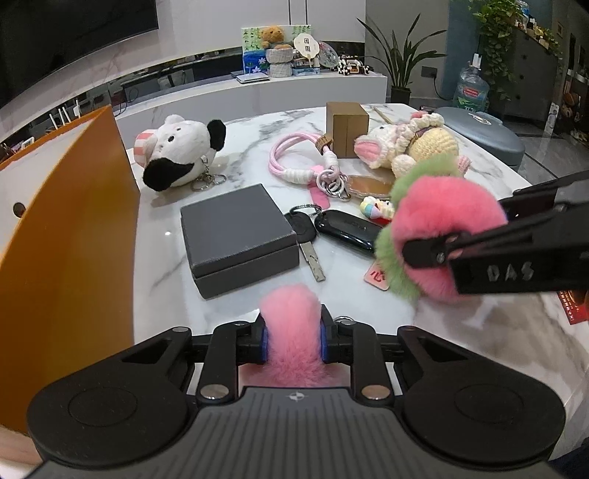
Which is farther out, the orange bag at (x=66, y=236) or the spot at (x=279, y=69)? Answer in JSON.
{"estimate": "spot at (x=279, y=69)"}
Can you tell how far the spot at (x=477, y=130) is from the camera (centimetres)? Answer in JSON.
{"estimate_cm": 45.2}
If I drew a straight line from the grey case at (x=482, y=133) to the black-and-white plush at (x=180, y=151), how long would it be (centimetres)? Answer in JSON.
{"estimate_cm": 56.5}
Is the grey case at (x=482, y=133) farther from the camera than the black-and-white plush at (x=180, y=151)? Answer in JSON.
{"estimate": true}
